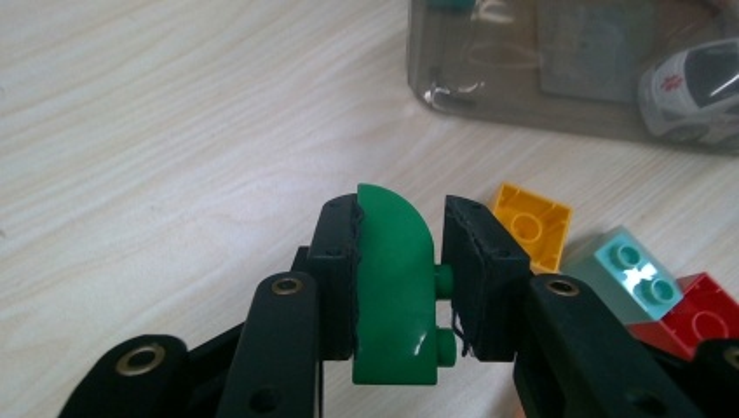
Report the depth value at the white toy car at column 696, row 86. 17.8 cm
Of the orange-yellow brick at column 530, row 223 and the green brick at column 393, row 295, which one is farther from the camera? The orange-yellow brick
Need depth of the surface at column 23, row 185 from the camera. 18.8 cm
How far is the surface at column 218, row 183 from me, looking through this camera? 18.9 cm
